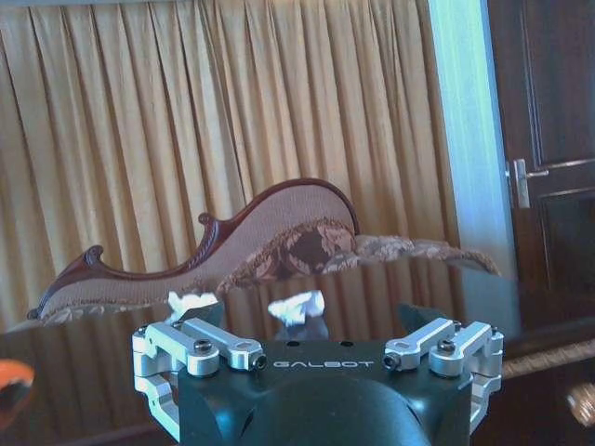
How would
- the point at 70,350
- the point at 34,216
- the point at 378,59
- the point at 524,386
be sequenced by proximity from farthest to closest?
the point at 378,59 → the point at 34,216 → the point at 70,350 → the point at 524,386

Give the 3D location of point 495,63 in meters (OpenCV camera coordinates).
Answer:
(0.976, -0.782, 1.743)

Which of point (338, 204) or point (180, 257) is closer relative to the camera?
point (338, 204)

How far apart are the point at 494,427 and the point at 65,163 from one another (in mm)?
2519

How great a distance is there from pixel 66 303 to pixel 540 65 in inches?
97.65

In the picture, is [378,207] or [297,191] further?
[378,207]

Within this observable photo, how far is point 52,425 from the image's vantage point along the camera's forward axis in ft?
1.109

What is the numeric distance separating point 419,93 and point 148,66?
187.7cm

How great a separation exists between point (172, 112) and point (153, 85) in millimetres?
204

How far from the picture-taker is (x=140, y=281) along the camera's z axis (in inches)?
70.94

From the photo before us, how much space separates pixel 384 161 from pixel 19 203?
2372 mm

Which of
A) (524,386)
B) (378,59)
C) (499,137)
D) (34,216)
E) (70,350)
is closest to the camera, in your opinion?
(524,386)

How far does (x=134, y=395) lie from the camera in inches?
14.58

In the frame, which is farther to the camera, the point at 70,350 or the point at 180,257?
the point at 180,257

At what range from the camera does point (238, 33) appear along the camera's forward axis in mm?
2404

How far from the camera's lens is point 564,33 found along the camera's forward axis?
1727 mm

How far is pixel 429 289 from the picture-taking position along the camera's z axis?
0.568m

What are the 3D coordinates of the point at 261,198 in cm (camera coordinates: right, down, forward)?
(-17.3, -14.1, 193.4)

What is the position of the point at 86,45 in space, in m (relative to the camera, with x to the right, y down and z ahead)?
(-1.276, -1.108, 2.211)

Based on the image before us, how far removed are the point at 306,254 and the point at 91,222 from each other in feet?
4.760

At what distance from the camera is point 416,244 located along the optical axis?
4.526 ft

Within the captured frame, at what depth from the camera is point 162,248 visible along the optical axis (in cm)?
232.8

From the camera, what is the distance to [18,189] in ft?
7.111
